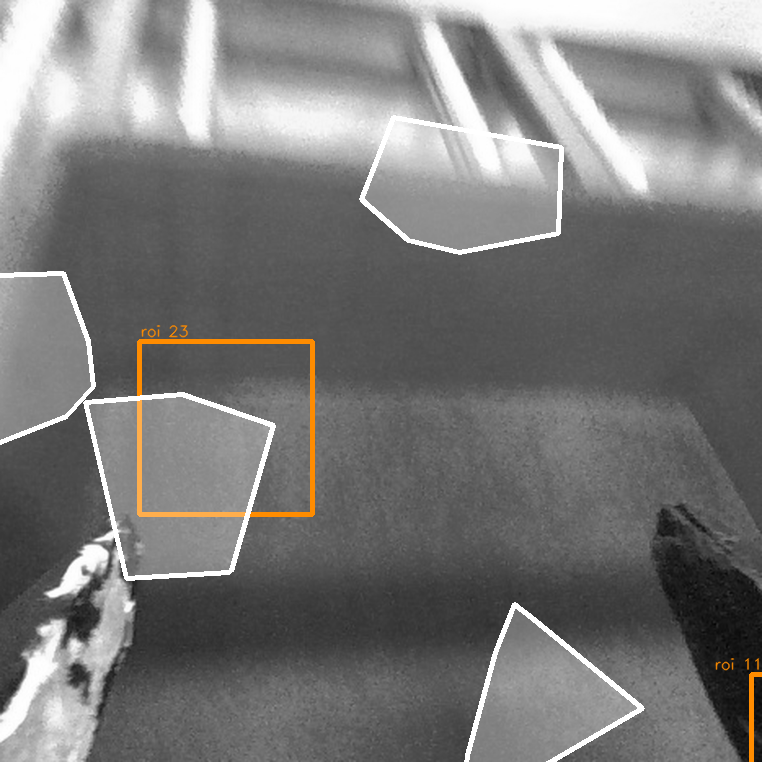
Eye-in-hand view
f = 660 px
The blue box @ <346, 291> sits 25 centimetres from the gripper's fingertips.
